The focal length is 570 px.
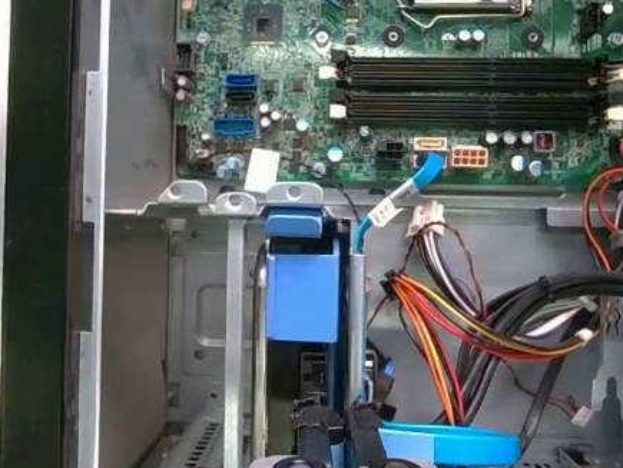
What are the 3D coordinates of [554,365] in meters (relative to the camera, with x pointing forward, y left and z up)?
(0.312, -0.132, -0.071)

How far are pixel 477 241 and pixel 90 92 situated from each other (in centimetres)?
22.9

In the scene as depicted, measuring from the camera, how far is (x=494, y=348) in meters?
0.250

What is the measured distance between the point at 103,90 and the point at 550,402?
0.287m

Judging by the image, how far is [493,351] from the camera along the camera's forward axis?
0.251 metres

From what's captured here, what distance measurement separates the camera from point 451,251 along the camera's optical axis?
12.68 inches

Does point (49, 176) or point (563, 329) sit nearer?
point (49, 176)

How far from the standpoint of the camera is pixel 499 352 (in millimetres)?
251

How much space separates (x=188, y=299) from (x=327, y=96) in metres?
0.142

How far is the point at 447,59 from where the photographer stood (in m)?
0.306

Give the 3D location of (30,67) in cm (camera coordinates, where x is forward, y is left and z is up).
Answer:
(15.8, 8.1, 4.8)

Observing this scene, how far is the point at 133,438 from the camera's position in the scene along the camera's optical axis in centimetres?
25.7

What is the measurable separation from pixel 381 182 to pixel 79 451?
209 mm

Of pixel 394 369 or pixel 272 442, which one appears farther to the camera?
pixel 394 369

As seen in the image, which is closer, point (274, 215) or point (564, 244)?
point (274, 215)

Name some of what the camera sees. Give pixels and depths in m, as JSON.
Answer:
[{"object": "blue-framed disk", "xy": [302, 294], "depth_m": 0.173}]

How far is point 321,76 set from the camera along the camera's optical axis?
294 mm

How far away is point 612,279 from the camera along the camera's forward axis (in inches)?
9.84
